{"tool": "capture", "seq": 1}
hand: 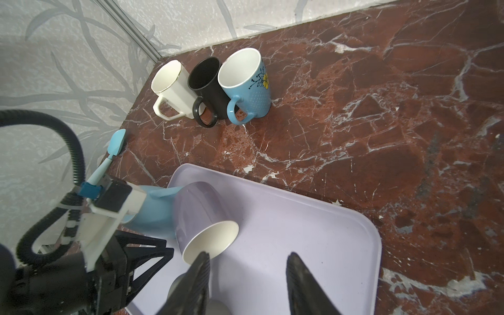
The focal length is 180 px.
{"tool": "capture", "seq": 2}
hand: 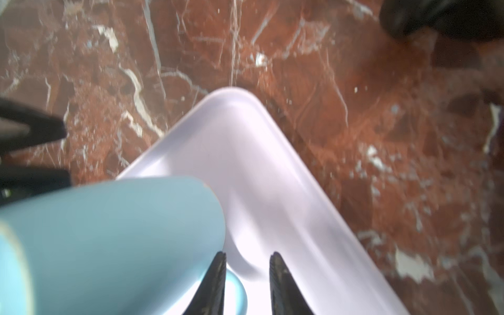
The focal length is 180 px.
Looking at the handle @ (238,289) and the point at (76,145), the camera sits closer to the handle @ (238,289).
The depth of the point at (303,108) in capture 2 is 13.7 centimetres.
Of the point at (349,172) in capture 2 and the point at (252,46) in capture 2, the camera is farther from the point at (252,46) in capture 2.
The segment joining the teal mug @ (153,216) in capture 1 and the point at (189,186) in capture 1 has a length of 7.0 centimetres.
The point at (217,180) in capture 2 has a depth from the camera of 14.9 centimetres.
